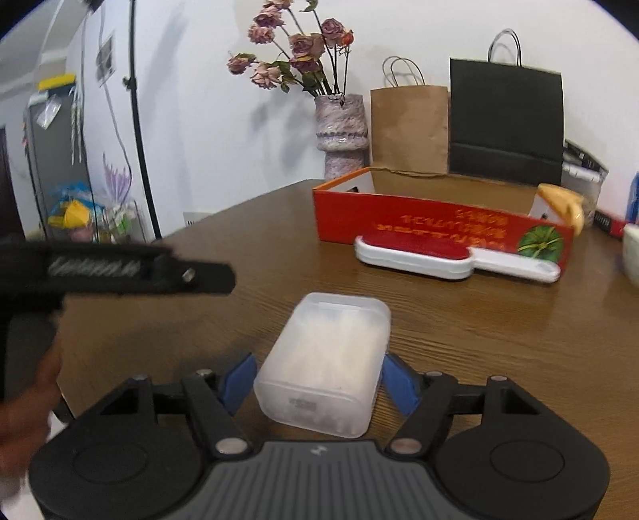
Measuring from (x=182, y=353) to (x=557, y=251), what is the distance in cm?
39.6

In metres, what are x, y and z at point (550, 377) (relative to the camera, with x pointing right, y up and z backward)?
(0.169, -0.065, -0.164)

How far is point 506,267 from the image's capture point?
27.5 centimetres

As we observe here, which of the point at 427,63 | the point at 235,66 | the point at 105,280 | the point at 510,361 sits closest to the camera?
the point at 105,280

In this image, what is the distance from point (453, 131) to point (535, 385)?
558 millimetres

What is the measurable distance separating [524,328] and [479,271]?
0.105 metres

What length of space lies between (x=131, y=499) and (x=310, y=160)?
0.941 metres

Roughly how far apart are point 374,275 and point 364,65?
66.4 centimetres

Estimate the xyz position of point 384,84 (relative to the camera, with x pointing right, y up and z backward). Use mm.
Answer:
(166, 532, -632)

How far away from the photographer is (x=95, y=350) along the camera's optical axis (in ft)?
0.757

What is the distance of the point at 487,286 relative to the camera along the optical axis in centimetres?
27.6

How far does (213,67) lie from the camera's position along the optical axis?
85.2cm

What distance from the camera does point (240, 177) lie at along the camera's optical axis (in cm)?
105.1

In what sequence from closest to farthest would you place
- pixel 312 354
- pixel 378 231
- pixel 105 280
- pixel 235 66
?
1. pixel 105 280
2. pixel 312 354
3. pixel 378 231
4. pixel 235 66

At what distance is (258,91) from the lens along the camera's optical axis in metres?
0.826

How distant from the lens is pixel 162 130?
116.2 centimetres

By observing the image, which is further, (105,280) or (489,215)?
(489,215)

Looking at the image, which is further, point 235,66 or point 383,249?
point 235,66

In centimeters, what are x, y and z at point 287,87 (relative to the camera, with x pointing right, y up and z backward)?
(-8.4, 50.5, -62.2)

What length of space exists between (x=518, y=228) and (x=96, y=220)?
231.3 centimetres

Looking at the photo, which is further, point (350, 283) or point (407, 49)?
point (407, 49)

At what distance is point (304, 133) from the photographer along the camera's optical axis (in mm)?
831

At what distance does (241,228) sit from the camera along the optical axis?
0.494m
